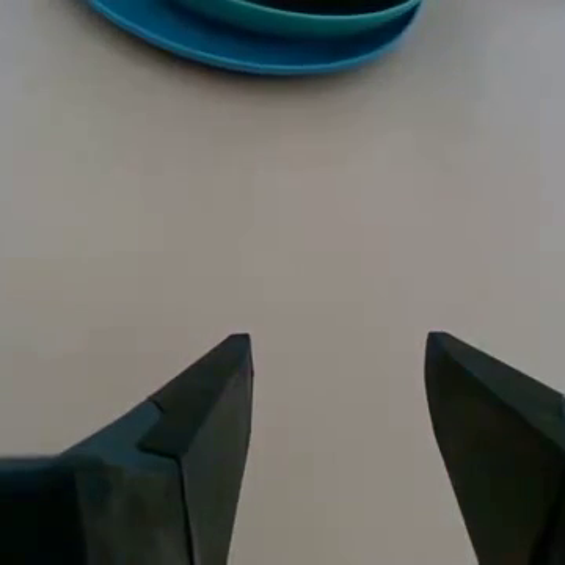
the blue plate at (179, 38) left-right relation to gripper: Left
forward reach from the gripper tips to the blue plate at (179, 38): 21 cm
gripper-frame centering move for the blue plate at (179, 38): Left: 7 cm, up: 8 cm
